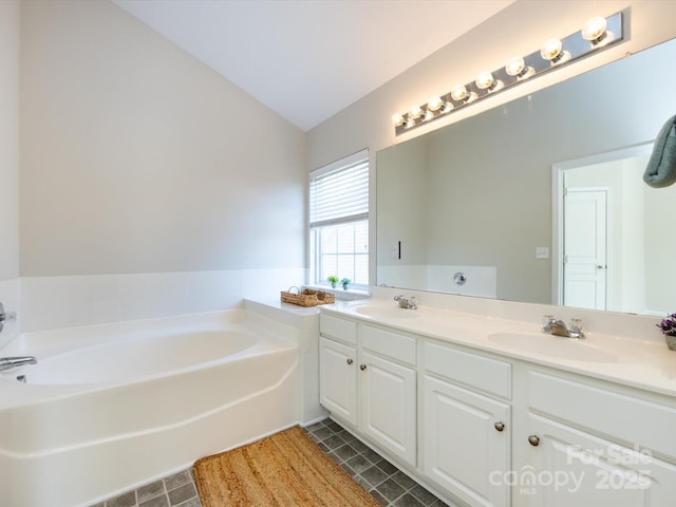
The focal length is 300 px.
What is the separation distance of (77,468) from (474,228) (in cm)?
235

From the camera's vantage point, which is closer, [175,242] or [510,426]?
[510,426]

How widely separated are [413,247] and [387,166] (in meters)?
0.67

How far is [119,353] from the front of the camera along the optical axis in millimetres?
2152

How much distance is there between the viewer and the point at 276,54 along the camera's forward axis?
7.64 feet

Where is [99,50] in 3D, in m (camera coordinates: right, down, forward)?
(-1.75, -1.49, 2.21)

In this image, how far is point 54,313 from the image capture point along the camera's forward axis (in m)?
2.10

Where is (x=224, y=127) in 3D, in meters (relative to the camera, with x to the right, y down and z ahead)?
(-1.04, -1.15, 2.75)

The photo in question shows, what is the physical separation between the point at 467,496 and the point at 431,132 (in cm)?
196

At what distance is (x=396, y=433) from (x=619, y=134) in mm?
1694

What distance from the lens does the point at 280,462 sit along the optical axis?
5.49 feet

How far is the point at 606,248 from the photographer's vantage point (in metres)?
1.32

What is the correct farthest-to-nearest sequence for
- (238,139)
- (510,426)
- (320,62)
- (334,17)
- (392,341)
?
(238,139), (320,62), (334,17), (392,341), (510,426)

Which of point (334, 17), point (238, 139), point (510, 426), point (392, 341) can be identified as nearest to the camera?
point (510, 426)

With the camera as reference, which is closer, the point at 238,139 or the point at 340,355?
the point at 340,355

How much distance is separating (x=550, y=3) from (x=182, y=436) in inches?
112

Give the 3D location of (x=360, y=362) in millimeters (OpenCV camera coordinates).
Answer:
(132, 636, 1753)

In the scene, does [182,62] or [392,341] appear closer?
[392,341]

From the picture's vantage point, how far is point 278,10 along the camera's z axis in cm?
196

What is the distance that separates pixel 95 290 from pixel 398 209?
7.66ft

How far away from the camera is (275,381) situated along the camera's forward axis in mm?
1980

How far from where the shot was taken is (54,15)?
2055 mm

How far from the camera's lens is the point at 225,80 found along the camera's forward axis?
2.75 meters
